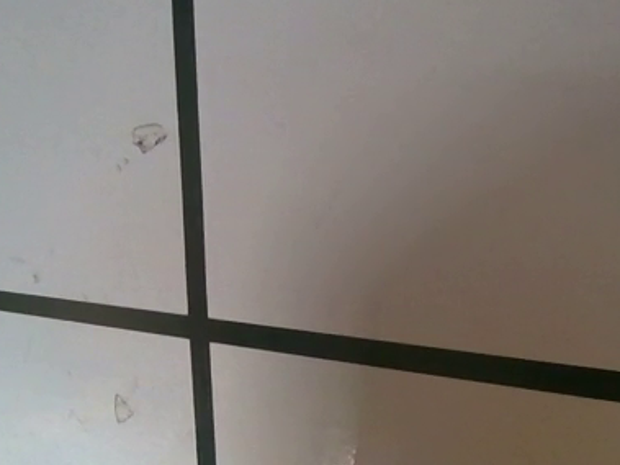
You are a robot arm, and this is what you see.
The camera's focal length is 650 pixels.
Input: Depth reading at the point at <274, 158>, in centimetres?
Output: 9 centimetres
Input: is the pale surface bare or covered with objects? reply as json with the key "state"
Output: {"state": "bare"}
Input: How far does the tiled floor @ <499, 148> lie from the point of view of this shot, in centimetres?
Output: 8 centimetres
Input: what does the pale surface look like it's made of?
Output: it looks like smooth, slightly glossy tile or a similar hard panel, though it's hard to be certain.
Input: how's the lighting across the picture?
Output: it's uneven and fairly dim, with a soft shadow darkening the right side.
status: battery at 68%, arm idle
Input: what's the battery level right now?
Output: 68%
